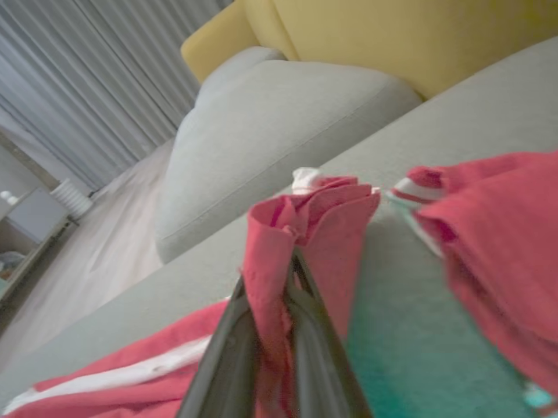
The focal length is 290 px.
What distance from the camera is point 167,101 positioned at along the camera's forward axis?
11.041 ft

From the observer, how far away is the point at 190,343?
0.161m

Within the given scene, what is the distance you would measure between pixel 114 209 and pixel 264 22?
1834mm

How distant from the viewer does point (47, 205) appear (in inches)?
97.83

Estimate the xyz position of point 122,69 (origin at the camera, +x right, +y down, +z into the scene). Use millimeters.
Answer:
(-1695, -1505, 3140)

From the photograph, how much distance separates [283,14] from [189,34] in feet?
7.611

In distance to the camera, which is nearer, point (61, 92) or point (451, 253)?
point (451, 253)

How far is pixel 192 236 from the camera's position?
50.1 cm

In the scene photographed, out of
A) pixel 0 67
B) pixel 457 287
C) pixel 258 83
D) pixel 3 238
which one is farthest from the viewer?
pixel 0 67

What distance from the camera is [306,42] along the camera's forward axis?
1122mm

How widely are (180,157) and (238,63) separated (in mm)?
1327

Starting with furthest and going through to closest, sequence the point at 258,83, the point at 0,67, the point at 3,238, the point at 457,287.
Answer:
1. the point at 0,67
2. the point at 3,238
3. the point at 258,83
4. the point at 457,287

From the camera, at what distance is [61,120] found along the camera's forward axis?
3230mm

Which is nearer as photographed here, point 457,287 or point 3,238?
point 457,287

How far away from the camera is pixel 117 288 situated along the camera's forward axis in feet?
4.137

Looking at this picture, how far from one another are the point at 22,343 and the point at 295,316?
2003 mm

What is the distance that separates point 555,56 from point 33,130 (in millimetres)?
4326

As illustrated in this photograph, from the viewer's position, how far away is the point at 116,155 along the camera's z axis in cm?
352.7

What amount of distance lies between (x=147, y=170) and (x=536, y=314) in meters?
3.125

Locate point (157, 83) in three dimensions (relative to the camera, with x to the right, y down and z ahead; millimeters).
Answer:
(-1363, -1405, 3263)

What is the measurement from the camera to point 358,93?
0.504 meters

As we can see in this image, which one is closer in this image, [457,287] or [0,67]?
[457,287]

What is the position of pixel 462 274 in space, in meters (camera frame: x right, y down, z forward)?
(0.075, 0.027, 0.116)
